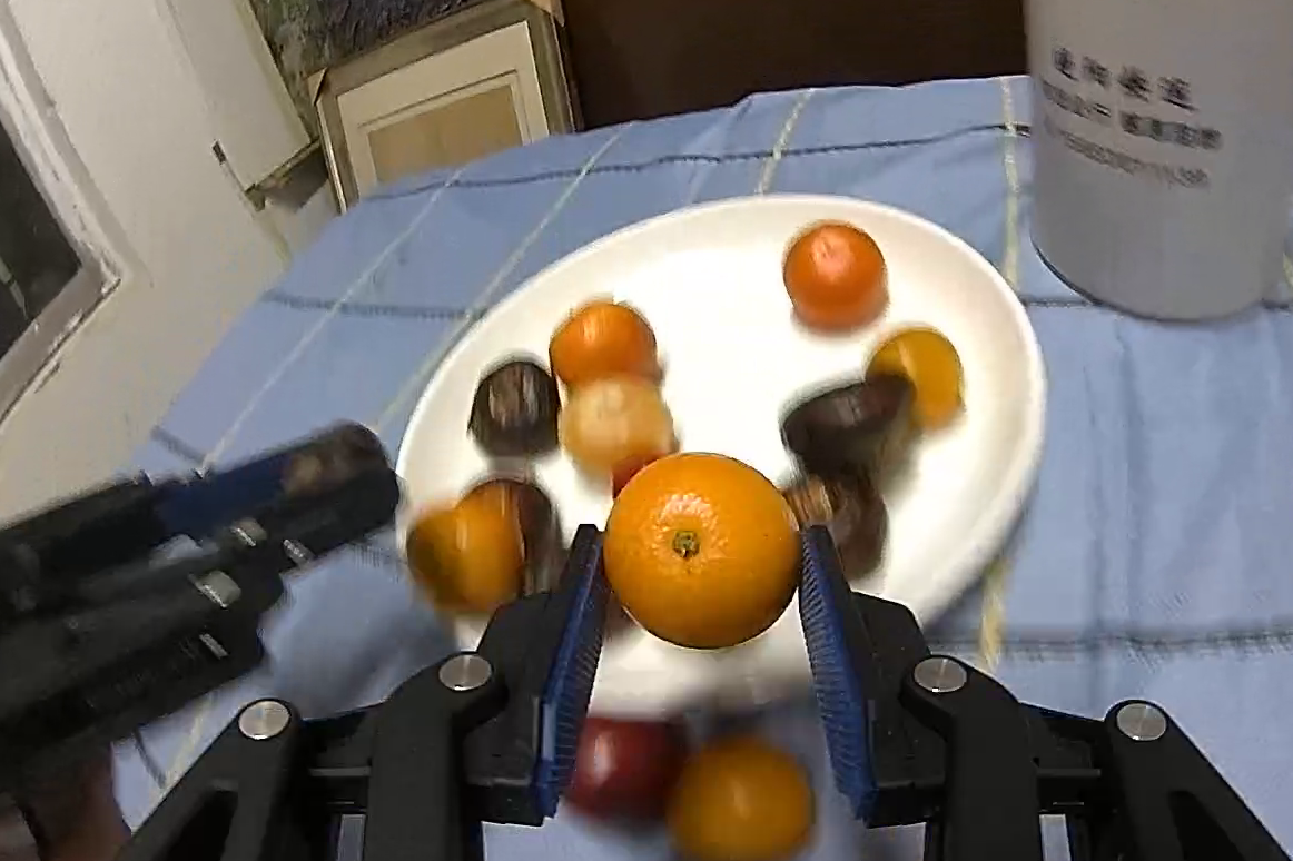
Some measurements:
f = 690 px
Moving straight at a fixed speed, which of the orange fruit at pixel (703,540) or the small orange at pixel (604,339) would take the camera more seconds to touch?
the small orange
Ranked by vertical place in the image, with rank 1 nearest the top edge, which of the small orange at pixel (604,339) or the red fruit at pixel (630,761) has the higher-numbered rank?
the red fruit
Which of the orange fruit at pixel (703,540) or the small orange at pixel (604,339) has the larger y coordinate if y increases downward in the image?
the orange fruit
